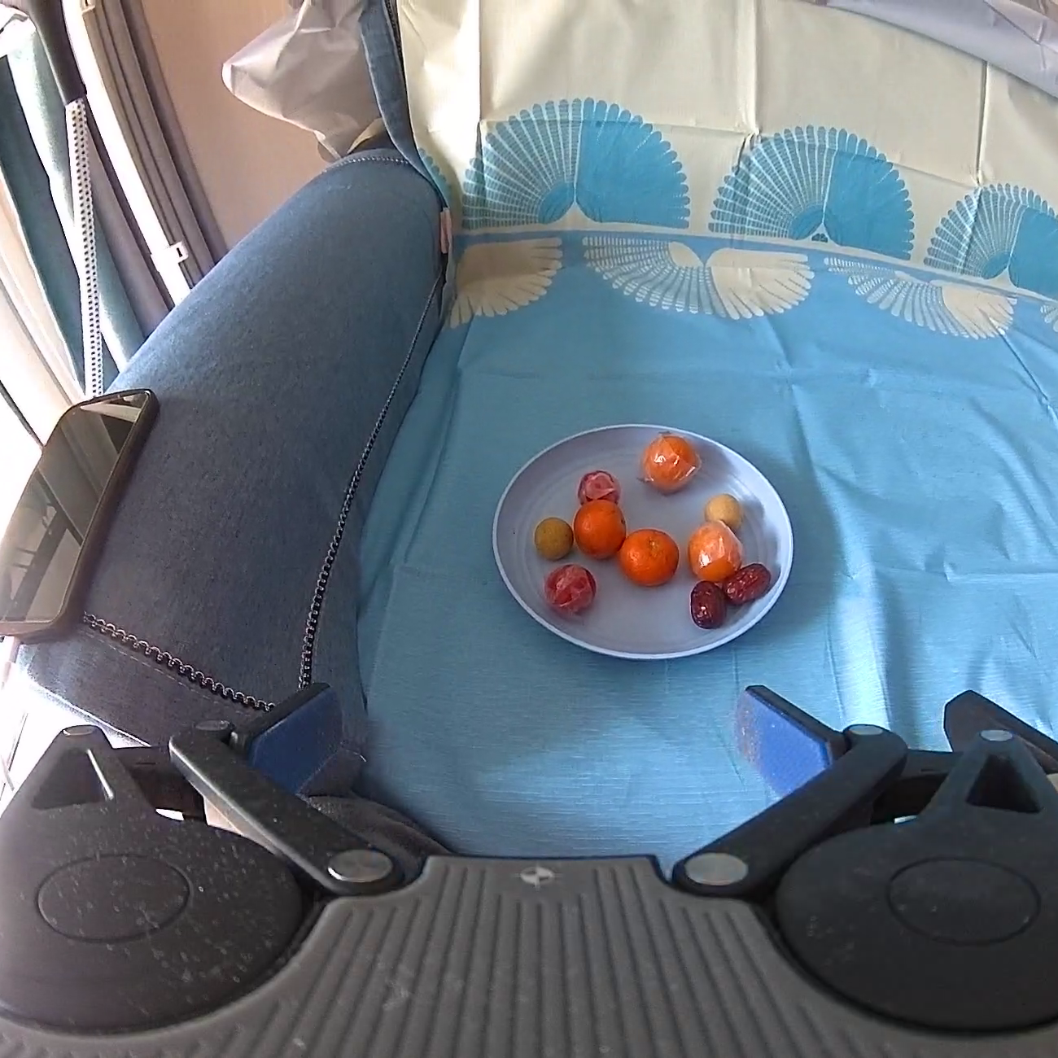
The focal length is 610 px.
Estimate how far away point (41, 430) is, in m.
0.80
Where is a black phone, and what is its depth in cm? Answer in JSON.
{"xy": [32, 589], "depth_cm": 21.4}
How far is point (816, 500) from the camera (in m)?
0.43
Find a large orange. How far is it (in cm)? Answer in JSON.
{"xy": [648, 556], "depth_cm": 37.6}
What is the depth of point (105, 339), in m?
0.67
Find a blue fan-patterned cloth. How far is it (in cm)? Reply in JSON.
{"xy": [987, 465], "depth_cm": 43.1}
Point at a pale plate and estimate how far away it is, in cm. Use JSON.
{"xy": [634, 622], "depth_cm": 37.2}
